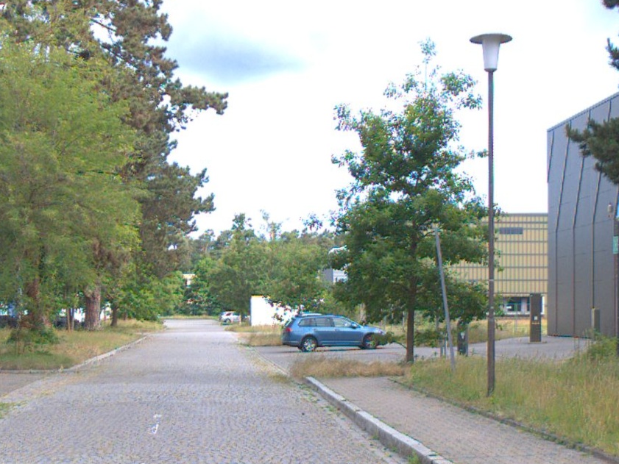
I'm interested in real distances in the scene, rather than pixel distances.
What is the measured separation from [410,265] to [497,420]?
12.2 meters

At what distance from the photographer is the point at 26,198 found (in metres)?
32.2

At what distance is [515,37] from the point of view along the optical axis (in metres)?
18.7

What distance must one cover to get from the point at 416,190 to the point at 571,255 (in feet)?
93.0

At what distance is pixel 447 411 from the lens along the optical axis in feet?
58.2

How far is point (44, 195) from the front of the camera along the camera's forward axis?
3228cm

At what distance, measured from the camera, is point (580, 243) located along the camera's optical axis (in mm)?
55408

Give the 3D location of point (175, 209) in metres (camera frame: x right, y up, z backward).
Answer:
(-7.33, 1.14, -65.02)

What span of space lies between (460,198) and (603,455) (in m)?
20.3

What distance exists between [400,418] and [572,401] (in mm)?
2375

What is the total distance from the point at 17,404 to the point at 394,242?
10.8 m

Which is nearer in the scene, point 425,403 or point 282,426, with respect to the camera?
point 282,426

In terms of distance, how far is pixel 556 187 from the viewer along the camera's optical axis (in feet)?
194

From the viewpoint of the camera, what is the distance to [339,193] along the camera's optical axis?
2885cm

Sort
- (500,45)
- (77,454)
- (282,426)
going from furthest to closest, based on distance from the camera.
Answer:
(500,45) → (282,426) → (77,454)

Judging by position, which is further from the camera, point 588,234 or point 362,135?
point 588,234

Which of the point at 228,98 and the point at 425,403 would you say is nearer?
the point at 425,403

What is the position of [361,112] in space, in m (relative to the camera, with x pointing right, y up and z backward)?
(1.36, 2.99, -31.70)

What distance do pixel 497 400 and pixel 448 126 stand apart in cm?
1270

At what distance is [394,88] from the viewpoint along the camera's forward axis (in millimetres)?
31231

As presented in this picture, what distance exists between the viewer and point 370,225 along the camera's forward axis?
28.3 meters

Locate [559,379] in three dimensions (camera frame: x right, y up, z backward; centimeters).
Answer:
(368, -208, -1770)

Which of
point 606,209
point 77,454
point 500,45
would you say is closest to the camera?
point 77,454
